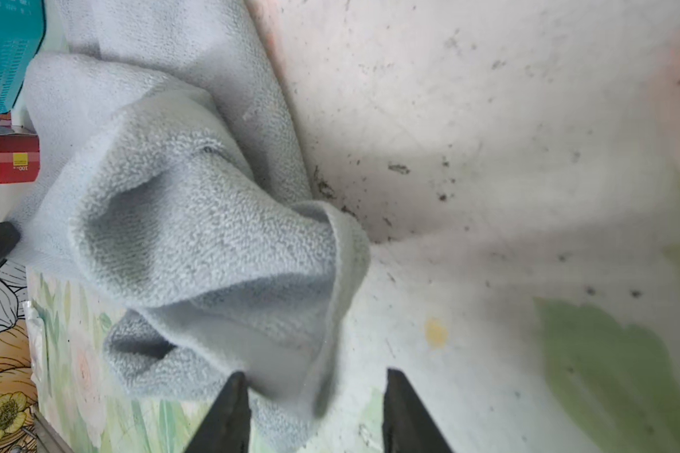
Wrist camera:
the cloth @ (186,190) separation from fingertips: 0.067 m.
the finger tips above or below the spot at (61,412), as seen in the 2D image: Above.
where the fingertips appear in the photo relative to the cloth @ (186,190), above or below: Below.
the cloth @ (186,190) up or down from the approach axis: Up.
